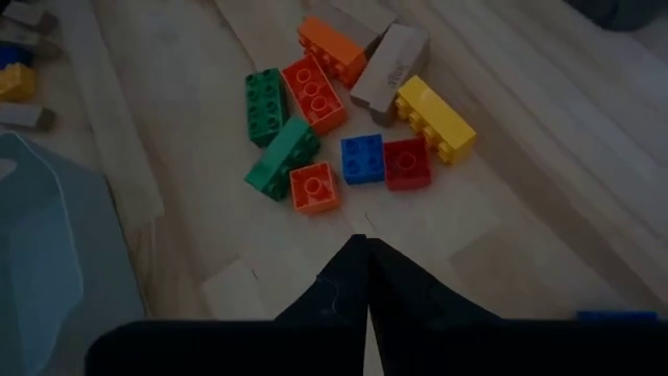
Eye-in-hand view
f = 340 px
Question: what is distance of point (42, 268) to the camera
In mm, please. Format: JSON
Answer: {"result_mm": 321}

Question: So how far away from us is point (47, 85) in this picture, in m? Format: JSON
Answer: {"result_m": 0.404}

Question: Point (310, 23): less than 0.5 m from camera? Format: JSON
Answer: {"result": true}

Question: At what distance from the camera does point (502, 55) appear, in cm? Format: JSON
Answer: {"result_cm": 27.5}

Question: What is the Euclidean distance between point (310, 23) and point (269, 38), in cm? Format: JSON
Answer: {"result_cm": 6.5}

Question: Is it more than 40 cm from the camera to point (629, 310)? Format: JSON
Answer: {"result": false}

